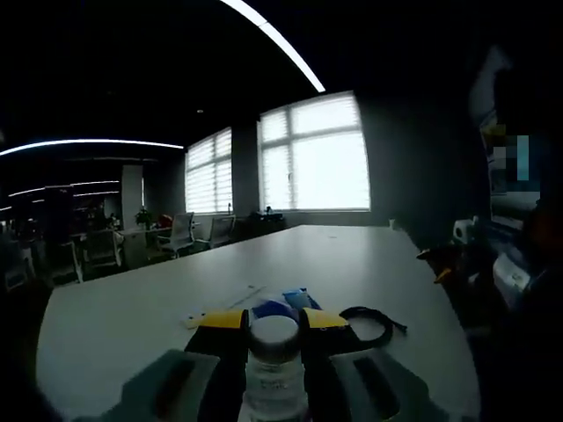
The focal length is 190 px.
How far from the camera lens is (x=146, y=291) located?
1.608 feet

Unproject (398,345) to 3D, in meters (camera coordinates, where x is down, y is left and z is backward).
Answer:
(0.225, -0.219, -0.231)

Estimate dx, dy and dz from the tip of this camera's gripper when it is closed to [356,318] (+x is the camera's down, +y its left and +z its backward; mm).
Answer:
(163, -177, -225)

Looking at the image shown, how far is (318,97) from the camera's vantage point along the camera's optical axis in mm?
2435

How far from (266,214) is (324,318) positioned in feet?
8.73

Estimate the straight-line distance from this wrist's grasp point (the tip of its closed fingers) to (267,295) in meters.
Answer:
0.41

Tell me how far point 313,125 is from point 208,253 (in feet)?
8.13

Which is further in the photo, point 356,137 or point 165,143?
point 165,143

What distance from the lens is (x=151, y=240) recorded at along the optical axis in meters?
2.62

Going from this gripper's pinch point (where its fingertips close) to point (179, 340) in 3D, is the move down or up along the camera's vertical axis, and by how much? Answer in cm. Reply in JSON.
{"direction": "down", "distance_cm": 19.1}

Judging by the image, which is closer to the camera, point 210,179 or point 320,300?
point 320,300

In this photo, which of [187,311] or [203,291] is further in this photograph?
[203,291]

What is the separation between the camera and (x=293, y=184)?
2.86 meters

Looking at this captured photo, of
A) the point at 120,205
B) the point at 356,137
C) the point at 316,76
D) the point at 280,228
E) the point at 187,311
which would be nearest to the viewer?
the point at 187,311

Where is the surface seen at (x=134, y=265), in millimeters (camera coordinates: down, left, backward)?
(689, 2312, -2269)

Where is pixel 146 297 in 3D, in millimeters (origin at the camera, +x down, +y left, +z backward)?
(237, 419, -448)

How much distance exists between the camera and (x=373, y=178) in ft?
6.92

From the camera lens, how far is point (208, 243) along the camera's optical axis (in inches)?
98.83

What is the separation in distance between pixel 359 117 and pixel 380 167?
798mm

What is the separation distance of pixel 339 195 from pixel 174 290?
2.34 m

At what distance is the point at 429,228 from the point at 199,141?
519.4 centimetres

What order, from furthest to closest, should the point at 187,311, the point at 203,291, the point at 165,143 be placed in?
the point at 165,143
the point at 203,291
the point at 187,311

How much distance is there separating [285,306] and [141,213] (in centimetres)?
371.3

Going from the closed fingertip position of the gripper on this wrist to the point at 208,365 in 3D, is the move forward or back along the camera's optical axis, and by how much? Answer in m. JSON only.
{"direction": "back", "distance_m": 0.071}

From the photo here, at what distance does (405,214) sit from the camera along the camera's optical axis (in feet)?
6.26

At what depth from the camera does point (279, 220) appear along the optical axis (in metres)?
2.71

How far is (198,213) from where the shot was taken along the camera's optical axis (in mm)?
4305
